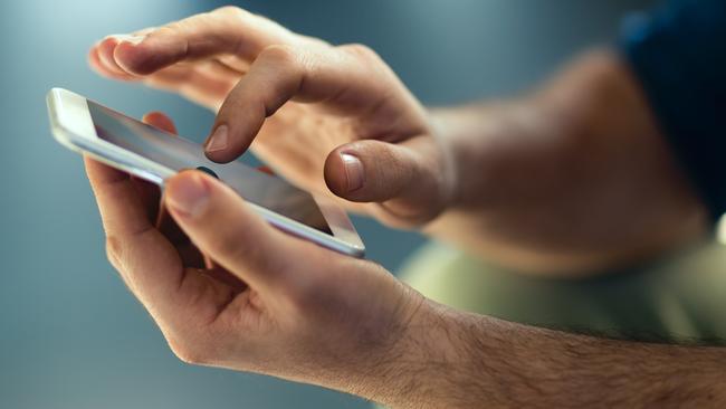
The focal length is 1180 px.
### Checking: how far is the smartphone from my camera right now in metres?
0.475 m

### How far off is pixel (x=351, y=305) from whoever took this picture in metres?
0.423 m

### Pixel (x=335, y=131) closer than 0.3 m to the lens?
no

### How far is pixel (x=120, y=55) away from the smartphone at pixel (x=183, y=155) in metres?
0.057 m

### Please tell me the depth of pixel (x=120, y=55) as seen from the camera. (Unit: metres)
0.496 m

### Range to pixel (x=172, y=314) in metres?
0.435 m

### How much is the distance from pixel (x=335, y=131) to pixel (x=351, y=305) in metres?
0.173 m

